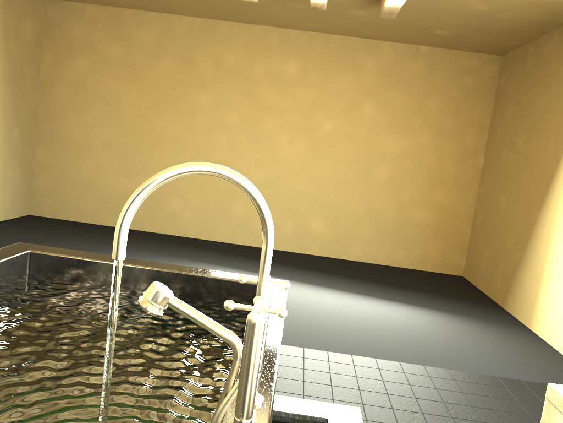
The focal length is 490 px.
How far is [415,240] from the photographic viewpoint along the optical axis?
19.6ft

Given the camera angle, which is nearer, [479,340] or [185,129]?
[479,340]

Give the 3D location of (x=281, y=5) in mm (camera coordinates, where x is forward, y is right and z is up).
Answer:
(4877, -3, 1986)

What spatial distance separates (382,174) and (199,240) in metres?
2.38

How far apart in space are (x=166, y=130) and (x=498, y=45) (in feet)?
12.9

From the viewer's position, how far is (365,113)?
585 centimetres

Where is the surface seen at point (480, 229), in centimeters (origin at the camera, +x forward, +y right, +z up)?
(564, 230, -29)

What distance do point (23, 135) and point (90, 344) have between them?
528 centimetres

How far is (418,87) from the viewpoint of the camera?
5.79 m

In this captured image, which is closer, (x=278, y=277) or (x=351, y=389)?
(x=351, y=389)

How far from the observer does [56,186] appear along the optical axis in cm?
613

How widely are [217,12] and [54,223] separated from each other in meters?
3.15

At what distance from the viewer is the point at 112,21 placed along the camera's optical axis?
5.88 metres

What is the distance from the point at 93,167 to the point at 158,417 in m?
5.51

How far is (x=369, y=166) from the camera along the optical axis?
5.91 meters

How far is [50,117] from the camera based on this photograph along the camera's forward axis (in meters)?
6.04

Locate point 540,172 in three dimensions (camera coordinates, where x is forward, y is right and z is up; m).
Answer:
(4.40, 2.34, 0.29)

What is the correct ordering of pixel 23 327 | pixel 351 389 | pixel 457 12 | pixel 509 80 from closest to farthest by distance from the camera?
pixel 23 327, pixel 351 389, pixel 457 12, pixel 509 80

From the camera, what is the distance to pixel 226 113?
5.93 metres

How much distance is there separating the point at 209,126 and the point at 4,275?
4.44m

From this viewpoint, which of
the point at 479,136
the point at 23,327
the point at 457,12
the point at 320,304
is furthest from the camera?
the point at 479,136

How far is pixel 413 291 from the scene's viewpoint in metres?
4.97

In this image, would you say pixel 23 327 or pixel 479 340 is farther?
pixel 479 340
